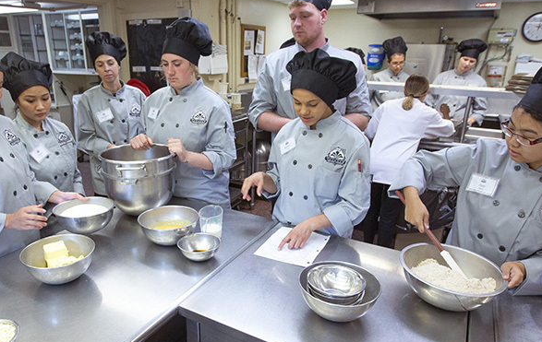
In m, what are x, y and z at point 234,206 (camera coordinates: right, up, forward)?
(-0.40, -0.40, 4.04)

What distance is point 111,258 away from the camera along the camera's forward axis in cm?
134

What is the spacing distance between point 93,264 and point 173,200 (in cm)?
68

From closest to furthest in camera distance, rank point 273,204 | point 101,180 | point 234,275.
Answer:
point 234,275
point 273,204
point 101,180

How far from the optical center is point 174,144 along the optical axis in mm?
1675

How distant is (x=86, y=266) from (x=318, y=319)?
0.78 m

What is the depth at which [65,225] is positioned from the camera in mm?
1398

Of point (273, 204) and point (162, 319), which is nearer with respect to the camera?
point (162, 319)

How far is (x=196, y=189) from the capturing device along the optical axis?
1.98m

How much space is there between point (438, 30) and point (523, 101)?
5.36m

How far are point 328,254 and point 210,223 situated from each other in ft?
1.66

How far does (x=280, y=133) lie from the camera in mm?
1726

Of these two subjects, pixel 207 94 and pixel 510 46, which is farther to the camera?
pixel 510 46

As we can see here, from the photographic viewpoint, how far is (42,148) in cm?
194

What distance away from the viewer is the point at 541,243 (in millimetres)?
1268

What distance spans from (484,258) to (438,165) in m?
0.42

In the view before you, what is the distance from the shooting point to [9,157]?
1.43 metres

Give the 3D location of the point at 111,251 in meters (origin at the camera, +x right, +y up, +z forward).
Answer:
(-0.62, -0.31, 1.40)

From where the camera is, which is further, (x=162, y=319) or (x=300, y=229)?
(x=300, y=229)

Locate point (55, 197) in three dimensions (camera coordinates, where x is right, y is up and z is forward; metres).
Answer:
(-0.96, -0.12, 1.61)

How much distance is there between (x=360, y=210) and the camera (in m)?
1.48

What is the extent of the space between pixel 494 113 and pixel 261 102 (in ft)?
15.2

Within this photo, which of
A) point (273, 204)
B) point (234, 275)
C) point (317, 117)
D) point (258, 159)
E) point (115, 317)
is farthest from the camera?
point (258, 159)
